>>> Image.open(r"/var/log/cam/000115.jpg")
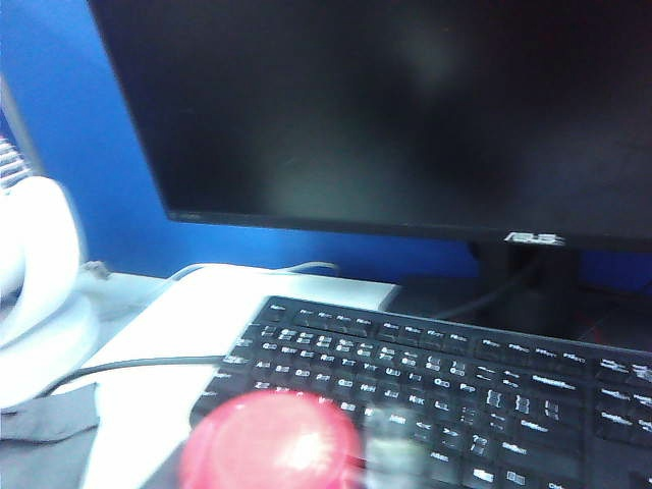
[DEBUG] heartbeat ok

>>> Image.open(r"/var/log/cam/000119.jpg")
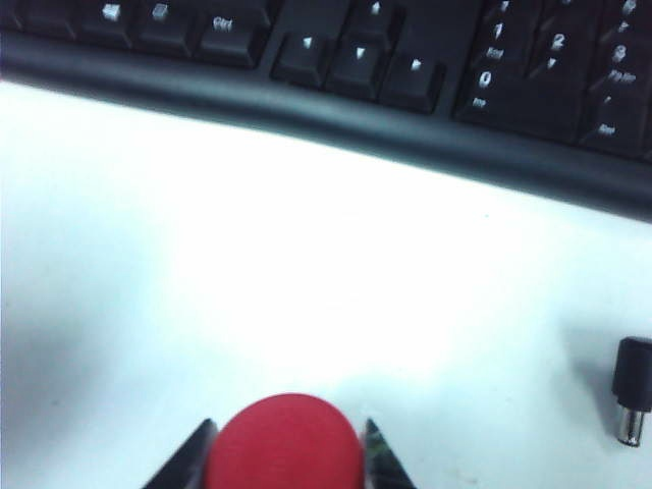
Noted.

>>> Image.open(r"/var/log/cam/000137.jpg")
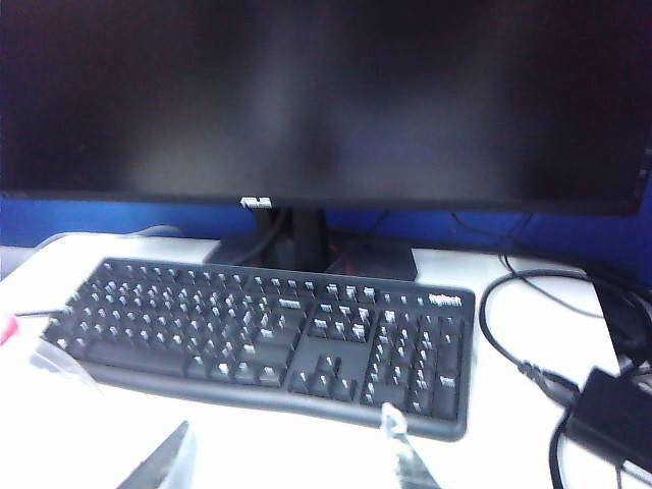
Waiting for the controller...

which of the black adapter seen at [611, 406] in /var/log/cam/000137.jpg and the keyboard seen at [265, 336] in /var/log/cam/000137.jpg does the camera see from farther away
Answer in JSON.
{"result": "keyboard"}
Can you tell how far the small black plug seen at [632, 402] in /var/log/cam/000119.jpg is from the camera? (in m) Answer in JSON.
{"result_m": 0.12}
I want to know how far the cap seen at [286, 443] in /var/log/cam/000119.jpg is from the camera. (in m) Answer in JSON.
{"result_m": 0.09}
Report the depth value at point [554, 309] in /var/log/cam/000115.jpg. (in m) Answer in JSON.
{"result_m": 0.37}
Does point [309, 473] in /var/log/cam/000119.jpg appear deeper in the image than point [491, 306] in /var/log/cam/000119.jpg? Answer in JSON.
{"result": false}
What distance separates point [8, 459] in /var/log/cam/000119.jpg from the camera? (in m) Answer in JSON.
{"result_m": 0.13}
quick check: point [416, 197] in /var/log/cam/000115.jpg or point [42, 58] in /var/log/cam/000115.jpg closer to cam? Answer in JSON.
{"result": "point [416, 197] in /var/log/cam/000115.jpg"}
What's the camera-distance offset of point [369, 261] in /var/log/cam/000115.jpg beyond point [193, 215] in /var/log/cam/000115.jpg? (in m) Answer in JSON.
{"result_m": 0.12}
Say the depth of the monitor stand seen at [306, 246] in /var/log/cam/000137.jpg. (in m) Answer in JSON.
{"result_m": 0.49}
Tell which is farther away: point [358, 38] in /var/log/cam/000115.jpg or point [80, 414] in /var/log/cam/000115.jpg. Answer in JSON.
{"result": "point [80, 414] in /var/log/cam/000115.jpg"}
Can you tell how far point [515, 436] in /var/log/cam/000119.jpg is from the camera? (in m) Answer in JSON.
{"result_m": 0.13}
